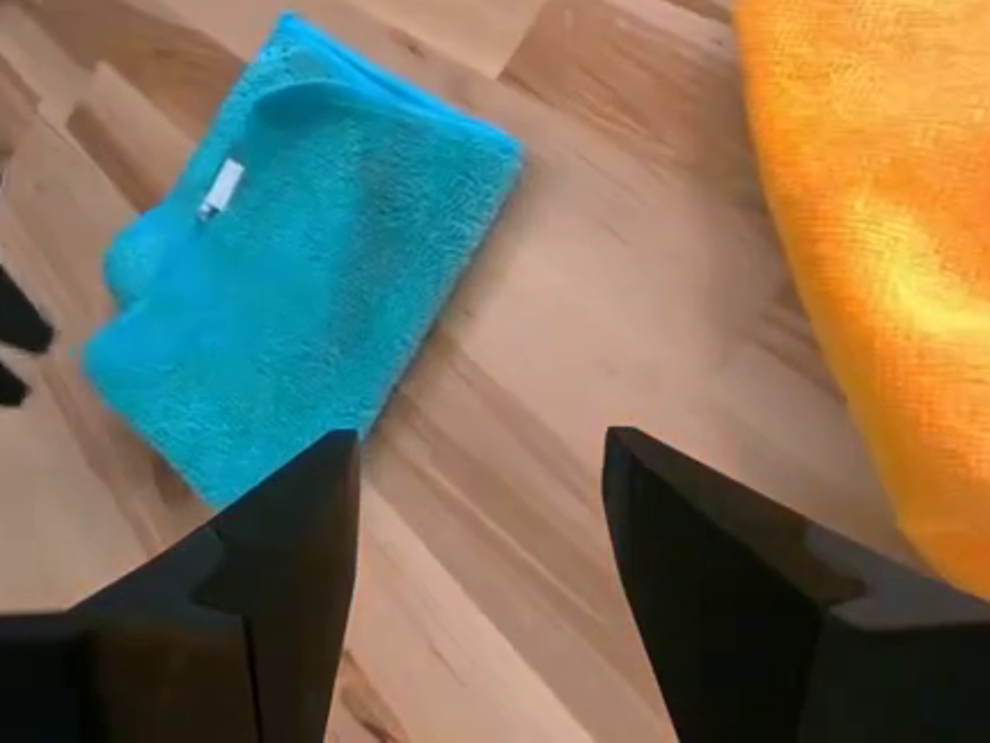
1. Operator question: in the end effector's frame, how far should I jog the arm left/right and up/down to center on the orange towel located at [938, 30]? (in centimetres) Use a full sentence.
To center the orange towel located at [938, 30] on the tool axis, the gripper moves 10.1 centimetres to the right and 6.1 centimetres up.
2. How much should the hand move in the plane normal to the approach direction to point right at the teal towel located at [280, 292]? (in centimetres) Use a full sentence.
The alignment correction needed for the teal towel located at [280, 292] in the gripper's frame is 6.2 centimetres to the left and 2.6 centimetres down.
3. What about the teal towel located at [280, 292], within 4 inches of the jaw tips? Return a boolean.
false
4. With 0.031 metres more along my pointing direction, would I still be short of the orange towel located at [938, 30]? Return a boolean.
true
